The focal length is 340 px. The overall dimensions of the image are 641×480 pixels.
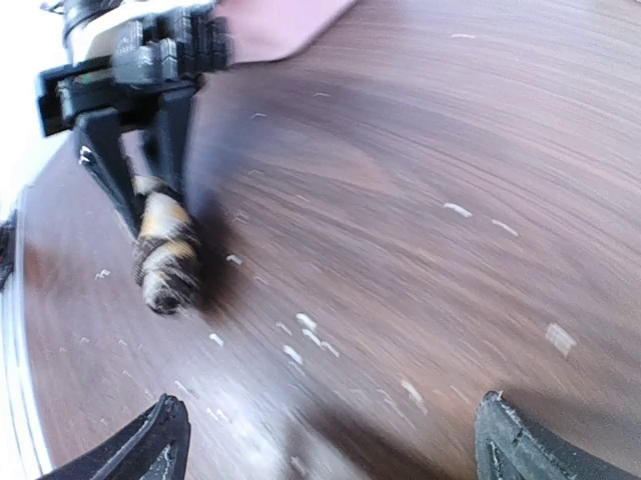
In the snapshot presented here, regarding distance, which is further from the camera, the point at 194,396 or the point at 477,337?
the point at 194,396

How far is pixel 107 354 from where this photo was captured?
0.566 ft

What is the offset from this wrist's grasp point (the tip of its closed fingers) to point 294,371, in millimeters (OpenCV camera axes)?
(-14, -1, 35)

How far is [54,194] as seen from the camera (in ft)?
1.238

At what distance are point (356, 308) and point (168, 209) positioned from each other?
10.5cm

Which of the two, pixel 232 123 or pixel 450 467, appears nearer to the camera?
pixel 450 467

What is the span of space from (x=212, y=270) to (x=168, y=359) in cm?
5.3

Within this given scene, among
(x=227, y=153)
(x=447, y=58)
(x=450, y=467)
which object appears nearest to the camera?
(x=450, y=467)

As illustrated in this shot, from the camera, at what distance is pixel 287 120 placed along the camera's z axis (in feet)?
0.710

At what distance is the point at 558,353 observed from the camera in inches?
3.65

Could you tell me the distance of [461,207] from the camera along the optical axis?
13.7 centimetres

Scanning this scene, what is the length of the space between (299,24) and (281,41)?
0.087ft

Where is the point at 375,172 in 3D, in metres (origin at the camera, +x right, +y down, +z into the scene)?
(0.024, -0.032, 0.164)

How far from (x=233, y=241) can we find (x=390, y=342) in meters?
0.099

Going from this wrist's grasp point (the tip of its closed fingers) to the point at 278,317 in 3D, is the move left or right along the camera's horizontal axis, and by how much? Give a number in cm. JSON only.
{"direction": "left", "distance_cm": 2.2}

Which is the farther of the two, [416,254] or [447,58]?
[447,58]

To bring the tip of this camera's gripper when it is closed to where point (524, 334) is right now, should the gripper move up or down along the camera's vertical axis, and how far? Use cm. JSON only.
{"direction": "up", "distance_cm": 2.1}

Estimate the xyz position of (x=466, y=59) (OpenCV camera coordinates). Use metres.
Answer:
(0.091, -0.115, 0.186)

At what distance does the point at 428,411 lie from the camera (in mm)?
102

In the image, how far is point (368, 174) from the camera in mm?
165

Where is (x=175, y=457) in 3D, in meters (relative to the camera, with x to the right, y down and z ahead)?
(-0.045, 0.067, 0.081)

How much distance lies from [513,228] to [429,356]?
6.1 centimetres

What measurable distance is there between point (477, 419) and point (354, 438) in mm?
43

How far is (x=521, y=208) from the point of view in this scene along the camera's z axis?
0.125 metres

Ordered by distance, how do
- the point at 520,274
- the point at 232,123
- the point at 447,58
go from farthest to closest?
the point at 232,123 > the point at 447,58 > the point at 520,274

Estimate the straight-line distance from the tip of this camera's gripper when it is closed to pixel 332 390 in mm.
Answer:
26

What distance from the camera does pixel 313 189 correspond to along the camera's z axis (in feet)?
0.570
